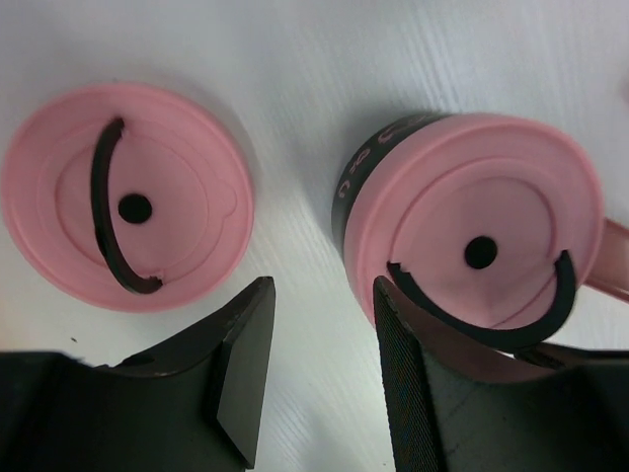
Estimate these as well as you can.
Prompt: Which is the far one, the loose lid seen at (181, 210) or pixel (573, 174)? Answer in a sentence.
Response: From the camera's viewpoint, the farther of the loose lid seen at (181, 210) and pixel (573, 174) is the loose lid seen at (181, 210).

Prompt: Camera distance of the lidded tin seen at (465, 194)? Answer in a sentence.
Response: Looking through the camera, the lidded tin seen at (465, 194) is about 168 millimeters away.

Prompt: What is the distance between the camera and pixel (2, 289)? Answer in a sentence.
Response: The image puts pixel (2, 289) at a depth of 225 millimeters.

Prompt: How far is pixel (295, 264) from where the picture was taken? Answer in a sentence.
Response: In this image, the depth of pixel (295, 264) is roughly 249 millimeters.

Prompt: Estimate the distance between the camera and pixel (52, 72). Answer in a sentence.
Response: The distance from the camera to pixel (52, 72) is 190 millimeters.

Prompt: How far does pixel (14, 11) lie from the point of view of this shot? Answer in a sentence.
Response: The range from the camera to pixel (14, 11) is 180 millimeters.

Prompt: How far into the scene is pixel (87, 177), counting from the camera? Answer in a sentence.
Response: Pixel (87, 177) is at a depth of 195 millimeters.

